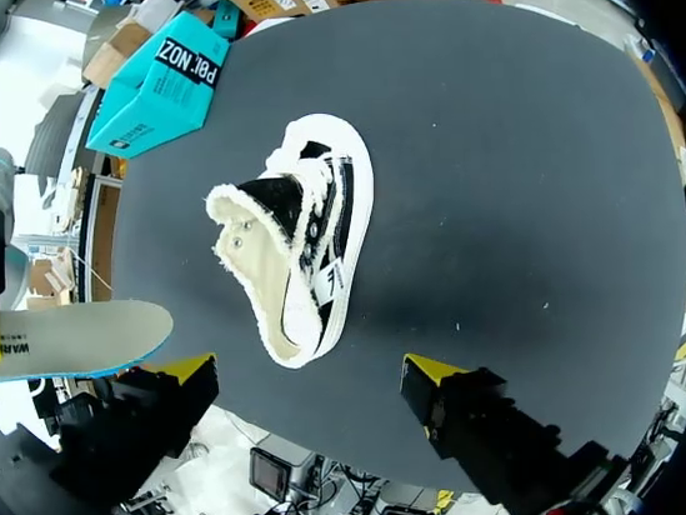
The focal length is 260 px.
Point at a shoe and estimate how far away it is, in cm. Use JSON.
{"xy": [295, 223], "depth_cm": 18.5}
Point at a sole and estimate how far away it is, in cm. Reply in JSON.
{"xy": [343, 138], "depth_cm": 23.5}
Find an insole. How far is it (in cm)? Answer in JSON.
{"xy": [101, 338], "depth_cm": 15.1}
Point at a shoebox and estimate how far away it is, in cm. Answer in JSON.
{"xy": [156, 100], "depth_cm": 31.0}
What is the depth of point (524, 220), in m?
0.19
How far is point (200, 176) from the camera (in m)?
0.40
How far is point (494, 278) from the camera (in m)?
0.20
